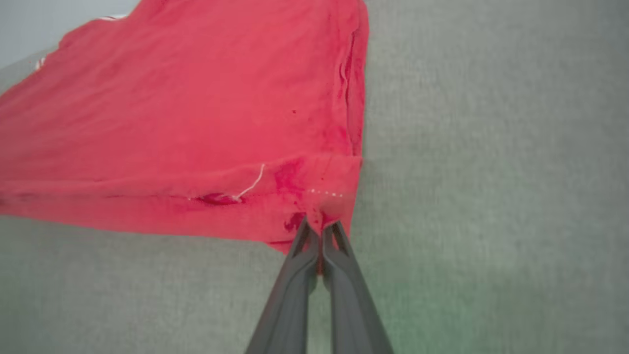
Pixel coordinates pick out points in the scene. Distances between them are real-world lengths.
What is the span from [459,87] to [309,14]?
12.6 centimetres

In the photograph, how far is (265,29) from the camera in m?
0.202

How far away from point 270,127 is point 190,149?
0.207 ft

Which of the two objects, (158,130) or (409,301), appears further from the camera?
(158,130)

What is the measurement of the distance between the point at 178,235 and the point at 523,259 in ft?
0.679

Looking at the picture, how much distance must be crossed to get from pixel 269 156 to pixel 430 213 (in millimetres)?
104

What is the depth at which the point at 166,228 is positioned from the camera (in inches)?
6.55

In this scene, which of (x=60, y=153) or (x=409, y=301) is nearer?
(x=409, y=301)

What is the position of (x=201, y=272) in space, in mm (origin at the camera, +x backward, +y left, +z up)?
(-162, 75, -65)

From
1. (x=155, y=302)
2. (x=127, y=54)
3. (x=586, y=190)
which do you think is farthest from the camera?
(x=127, y=54)

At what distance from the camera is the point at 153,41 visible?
0.234m

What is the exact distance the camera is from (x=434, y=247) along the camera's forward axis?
0.134 metres

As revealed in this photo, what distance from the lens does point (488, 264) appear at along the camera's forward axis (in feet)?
0.413

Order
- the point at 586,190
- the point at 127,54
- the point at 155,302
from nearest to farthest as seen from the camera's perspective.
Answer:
the point at 586,190 → the point at 155,302 → the point at 127,54

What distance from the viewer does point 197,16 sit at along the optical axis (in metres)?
0.232

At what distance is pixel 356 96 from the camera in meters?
0.164

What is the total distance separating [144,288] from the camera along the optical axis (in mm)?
169

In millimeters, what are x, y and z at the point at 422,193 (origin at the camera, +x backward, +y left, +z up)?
(-145, -65, -11)

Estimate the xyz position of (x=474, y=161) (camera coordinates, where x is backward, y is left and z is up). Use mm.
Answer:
(-145, -97, 9)

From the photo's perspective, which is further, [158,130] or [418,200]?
[158,130]

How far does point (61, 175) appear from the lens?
19.9cm

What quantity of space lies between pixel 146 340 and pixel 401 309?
0.556 ft

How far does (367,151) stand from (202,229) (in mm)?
121
